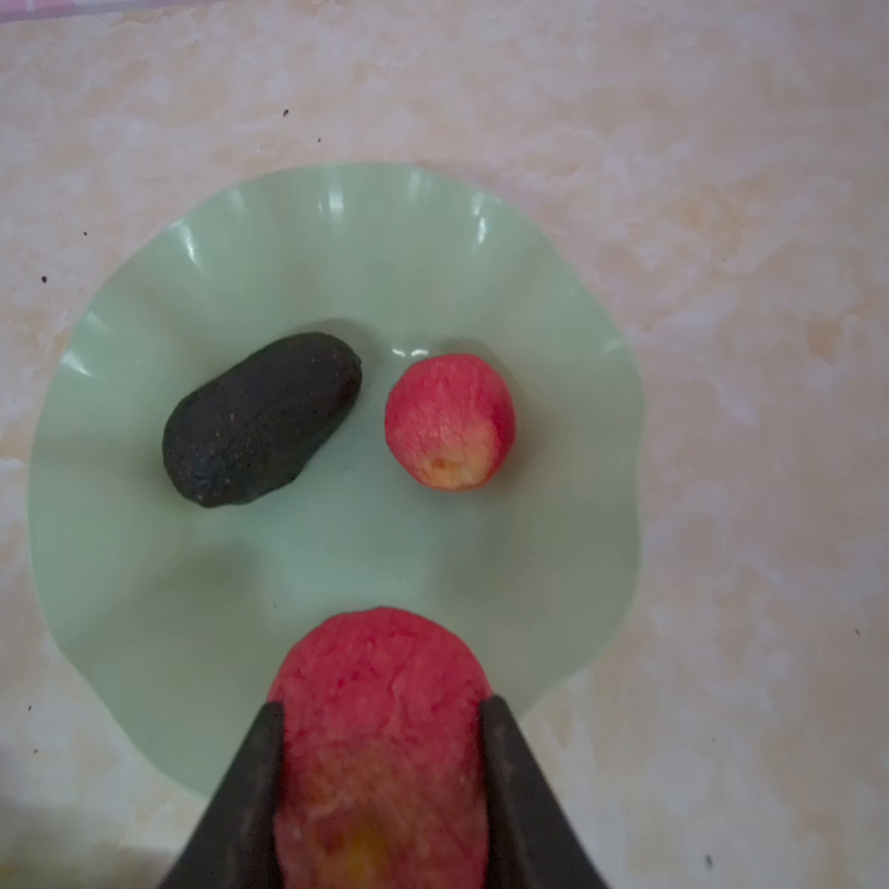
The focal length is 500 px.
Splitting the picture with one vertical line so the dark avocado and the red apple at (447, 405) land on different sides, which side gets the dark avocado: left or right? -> left
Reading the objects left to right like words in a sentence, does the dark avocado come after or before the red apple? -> before
